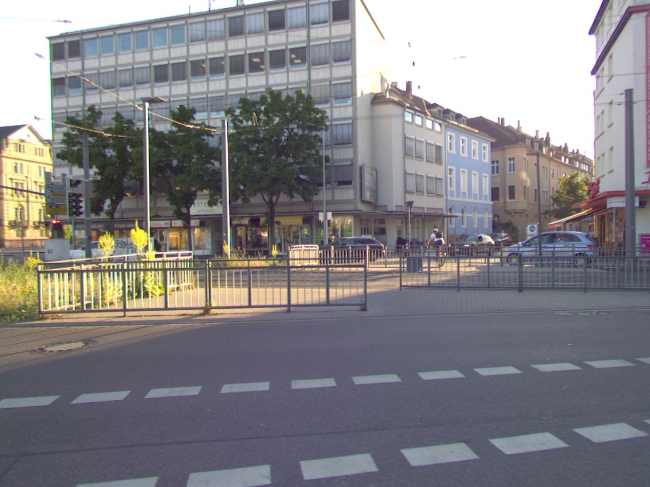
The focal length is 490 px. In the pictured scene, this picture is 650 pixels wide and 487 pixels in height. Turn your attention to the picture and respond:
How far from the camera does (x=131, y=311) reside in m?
8.79

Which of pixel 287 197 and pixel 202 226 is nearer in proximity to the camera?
pixel 287 197

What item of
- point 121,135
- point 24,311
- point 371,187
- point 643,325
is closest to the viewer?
point 643,325

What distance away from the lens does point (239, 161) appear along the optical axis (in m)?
33.0

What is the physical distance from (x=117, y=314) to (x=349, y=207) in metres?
29.4

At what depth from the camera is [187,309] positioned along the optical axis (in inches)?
351

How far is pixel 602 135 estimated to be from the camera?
1221 inches

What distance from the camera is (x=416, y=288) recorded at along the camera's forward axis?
1203 centimetres

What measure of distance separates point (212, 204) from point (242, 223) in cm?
481

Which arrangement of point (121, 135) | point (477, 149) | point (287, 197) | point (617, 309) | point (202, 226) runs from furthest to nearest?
point (477, 149) > point (202, 226) > point (121, 135) > point (287, 197) > point (617, 309)

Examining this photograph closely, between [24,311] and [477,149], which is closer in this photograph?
[24,311]

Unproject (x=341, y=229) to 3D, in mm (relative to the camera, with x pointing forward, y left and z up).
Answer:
(37868, -1275, 1047)

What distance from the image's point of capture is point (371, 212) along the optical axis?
1601 inches

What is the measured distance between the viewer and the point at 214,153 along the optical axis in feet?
114

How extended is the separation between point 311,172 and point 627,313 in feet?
88.0

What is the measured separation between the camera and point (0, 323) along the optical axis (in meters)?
8.17

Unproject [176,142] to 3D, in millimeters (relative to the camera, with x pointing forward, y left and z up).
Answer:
(34989, 10348, 6898)

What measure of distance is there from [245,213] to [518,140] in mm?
43010

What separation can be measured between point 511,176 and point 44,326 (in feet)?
205

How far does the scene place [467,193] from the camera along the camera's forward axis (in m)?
51.4

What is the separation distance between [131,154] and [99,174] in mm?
3179

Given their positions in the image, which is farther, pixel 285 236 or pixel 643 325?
pixel 285 236

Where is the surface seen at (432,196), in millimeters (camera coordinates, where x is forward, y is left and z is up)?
(45811, -10274, 4368)
